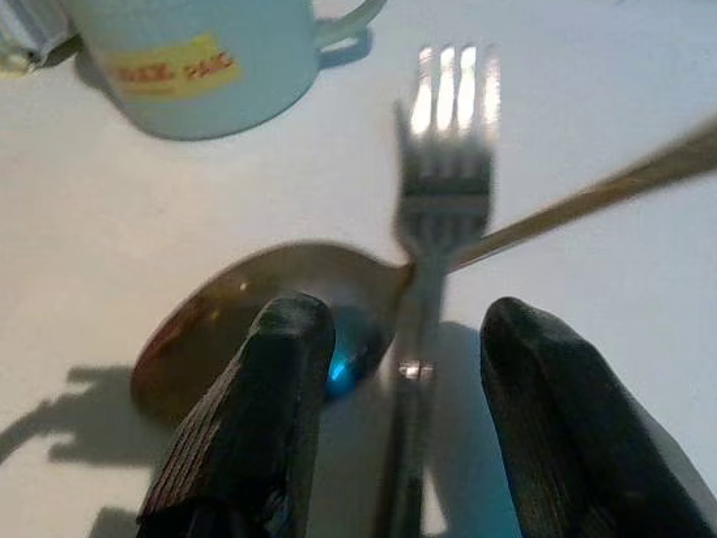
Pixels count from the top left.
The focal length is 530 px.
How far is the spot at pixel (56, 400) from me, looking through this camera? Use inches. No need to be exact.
5 inches

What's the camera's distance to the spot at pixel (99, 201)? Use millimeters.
181 millimeters

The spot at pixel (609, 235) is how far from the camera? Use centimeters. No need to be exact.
14 centimeters

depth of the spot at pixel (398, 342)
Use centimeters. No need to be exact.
13 centimeters

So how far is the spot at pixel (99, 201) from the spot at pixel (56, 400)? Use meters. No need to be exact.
0.07 meters

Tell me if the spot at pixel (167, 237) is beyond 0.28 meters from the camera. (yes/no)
no

